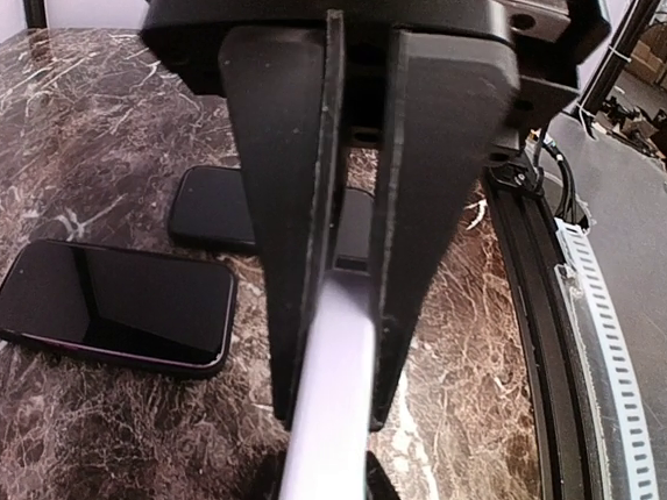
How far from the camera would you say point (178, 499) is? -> about 15.7 cm
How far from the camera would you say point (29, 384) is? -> about 16.9 cm
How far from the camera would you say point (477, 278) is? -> about 29.7 cm
